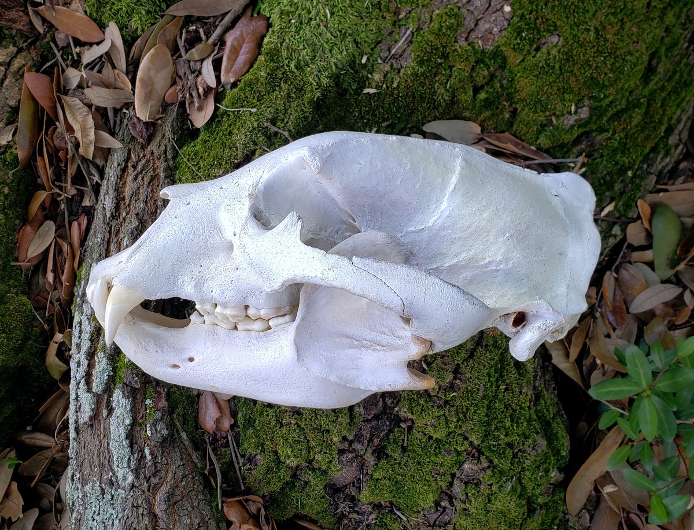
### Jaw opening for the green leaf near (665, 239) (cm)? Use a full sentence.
To grasp the green leaf near (665, 239), the gripper must open about 2.4 cm.

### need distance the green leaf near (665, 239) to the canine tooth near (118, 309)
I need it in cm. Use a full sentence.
The distance from the green leaf near (665, 239) to the canine tooth near (118, 309) is 47.7 cm.

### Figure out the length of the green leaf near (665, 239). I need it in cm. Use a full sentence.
A ruler laid along the green leaf near (665, 239) would read about 6.9 cm.

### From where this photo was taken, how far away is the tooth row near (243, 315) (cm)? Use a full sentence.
From the look of it, the tooth row near (243, 315) is 40.8 cm from the camera.

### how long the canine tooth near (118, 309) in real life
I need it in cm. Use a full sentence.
From one end to the other, the canine tooth near (118, 309) is roughly 3.7 cm.

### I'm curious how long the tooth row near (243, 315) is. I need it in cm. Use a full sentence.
A ruler laid along the tooth row near (243, 315) would read about 7.0 cm.

